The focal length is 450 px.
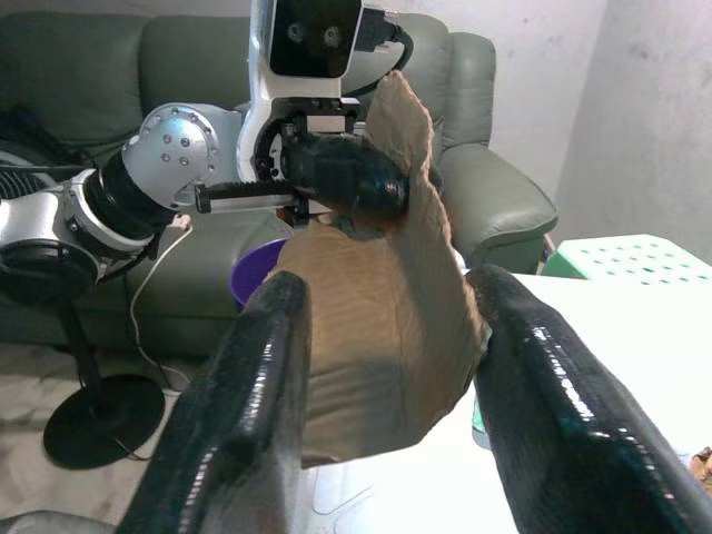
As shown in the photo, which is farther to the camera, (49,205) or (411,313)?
(49,205)

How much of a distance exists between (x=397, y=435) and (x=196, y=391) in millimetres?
76

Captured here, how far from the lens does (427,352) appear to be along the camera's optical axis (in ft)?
0.389

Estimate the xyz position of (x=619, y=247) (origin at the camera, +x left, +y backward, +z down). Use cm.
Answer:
(-55.1, -92.9, -2.7)

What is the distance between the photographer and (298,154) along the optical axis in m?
0.192

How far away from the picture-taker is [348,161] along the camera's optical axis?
16.0cm

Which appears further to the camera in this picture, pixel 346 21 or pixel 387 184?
pixel 346 21

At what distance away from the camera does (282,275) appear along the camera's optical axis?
0.344 feet

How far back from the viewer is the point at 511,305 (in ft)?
0.248

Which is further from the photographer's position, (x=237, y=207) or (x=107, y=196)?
(x=107, y=196)

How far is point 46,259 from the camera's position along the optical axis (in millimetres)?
318

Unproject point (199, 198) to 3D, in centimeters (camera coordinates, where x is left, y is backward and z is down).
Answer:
(6.7, -19.9, -2.7)

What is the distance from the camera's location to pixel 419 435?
0.117 meters

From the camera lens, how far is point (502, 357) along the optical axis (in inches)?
2.87

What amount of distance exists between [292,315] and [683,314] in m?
0.576

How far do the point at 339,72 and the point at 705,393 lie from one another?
0.428m

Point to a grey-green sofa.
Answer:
(490, 189)

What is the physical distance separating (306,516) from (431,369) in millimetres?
234
